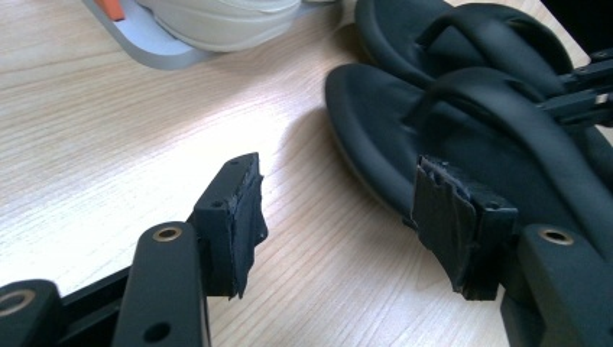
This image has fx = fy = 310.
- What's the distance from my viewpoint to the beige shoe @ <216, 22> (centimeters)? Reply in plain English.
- The beige shoe @ <216, 22> sits 15.9 cm from the camera.
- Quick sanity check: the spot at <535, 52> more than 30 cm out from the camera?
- no
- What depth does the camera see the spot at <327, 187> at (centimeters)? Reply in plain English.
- The z-distance from the camera to the spot at <327, 187> is 19.1 cm.
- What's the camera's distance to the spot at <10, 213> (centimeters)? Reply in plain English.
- The camera is separated from the spot at <10, 213> by 12.7 cm.
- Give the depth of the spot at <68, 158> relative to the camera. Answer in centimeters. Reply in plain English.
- The spot at <68, 158> lies at roughly 14.2 cm from the camera.
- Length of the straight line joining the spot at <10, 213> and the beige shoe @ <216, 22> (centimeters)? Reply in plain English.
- The distance of the spot at <10, 213> from the beige shoe @ <216, 22> is about 12.3 cm.
